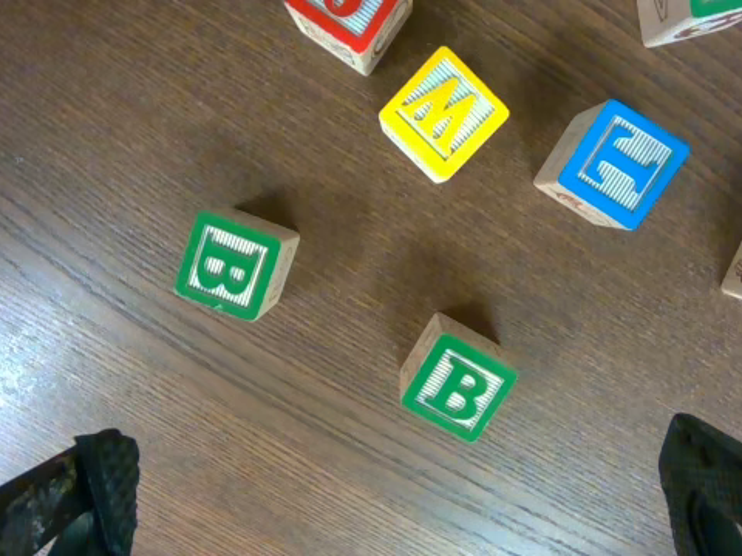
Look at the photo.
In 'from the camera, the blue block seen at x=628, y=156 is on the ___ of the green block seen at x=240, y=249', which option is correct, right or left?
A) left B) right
B
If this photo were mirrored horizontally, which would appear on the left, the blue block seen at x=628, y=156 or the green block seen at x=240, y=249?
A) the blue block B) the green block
A
